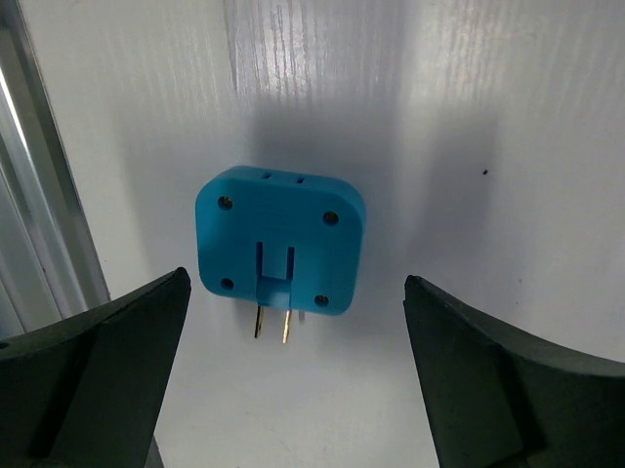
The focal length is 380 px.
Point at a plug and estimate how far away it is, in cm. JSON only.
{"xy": [280, 233], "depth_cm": 14.3}
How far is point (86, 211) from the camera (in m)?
0.177
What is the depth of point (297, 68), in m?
0.134
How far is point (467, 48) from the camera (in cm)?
12.2
